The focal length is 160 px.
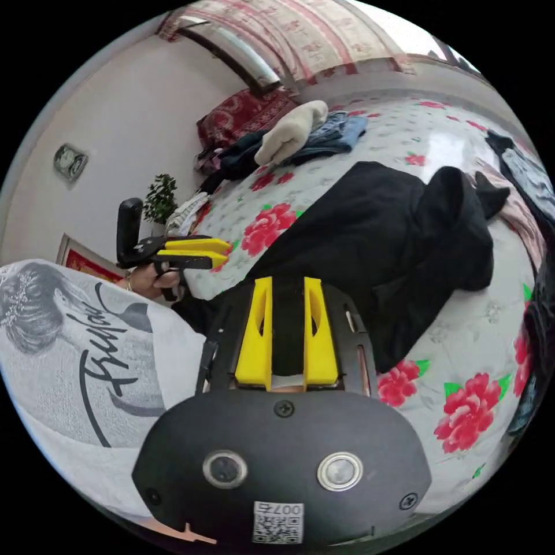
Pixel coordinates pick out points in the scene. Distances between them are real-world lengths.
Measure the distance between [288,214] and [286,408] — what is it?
0.493 metres

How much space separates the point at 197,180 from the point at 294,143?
4.804 feet

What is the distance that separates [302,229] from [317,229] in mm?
41

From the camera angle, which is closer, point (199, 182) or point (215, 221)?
point (215, 221)

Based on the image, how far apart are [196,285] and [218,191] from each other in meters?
0.841

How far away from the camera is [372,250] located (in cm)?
25.1

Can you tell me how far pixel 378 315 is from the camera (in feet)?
0.710

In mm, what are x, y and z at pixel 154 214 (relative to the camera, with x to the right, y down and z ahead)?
(-1035, -570, 1033)

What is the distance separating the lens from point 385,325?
20.7cm

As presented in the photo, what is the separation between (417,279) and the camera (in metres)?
0.194

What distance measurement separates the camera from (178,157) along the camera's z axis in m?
1.179

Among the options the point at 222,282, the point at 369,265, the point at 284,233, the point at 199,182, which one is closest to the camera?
the point at 369,265

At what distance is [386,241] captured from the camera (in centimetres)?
24.1

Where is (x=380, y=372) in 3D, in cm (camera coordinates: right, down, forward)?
(14.8, 12.8, 18.5)

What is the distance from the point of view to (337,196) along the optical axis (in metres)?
0.366

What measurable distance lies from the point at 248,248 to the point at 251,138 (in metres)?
0.734

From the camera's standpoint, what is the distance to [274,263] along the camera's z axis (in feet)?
1.208

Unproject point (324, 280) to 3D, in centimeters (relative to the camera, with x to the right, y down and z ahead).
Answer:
(8.2, -0.5, 28.1)

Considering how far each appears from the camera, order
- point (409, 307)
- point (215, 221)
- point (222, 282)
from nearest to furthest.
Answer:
point (409, 307)
point (222, 282)
point (215, 221)

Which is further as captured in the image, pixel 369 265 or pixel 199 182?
pixel 199 182

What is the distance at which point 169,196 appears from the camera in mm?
1046

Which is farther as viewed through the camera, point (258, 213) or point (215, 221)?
point (215, 221)

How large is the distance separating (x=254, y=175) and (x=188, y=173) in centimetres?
114.0
